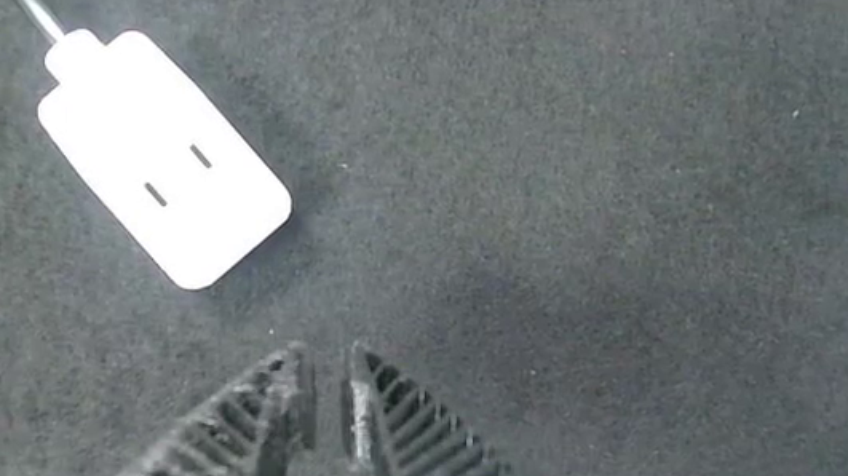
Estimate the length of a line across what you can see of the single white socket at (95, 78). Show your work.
Physical size ≈ 2.9 cm
Edges: (41, 127), (145, 35)
Size in pixels = sqrt((145 - 41)^2 + (127 - 35)^2) = 139 px
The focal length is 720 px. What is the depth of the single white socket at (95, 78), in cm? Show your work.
Depth = focal length * physical size / size in pixels = 720 * 2.9 / 139 = 15.0 cm
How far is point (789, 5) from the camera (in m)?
0.18
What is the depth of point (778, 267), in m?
0.19
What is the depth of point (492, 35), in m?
0.18
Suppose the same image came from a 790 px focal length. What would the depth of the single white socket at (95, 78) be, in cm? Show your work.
Depth = focal length * physical size / size in pixels = 790 * 2.9 / 139 = 16.5 cm
